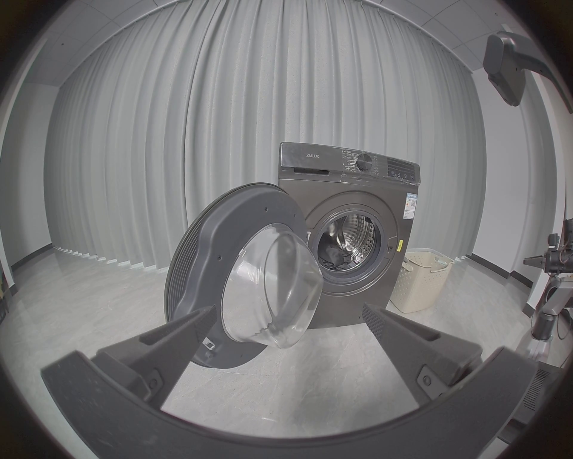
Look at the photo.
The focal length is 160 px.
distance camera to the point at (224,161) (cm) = 96.0
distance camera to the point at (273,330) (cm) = 25.3
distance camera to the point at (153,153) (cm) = 84.8
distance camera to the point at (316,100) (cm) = 85.9
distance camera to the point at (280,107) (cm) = 85.2
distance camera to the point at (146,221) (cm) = 98.5
